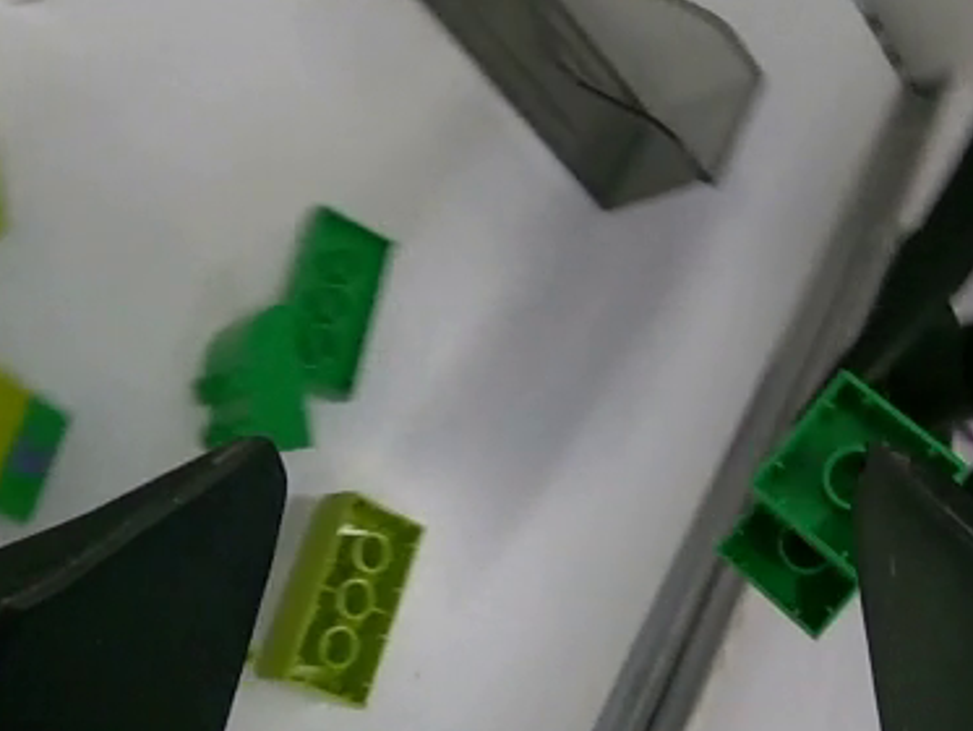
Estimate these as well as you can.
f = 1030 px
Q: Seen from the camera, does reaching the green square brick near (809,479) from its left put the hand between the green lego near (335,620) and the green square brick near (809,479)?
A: yes
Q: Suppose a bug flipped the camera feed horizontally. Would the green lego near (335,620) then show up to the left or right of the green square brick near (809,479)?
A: right
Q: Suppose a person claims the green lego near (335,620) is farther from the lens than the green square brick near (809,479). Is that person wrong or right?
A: right
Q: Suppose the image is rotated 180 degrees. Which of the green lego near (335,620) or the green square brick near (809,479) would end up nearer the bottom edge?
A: the green square brick
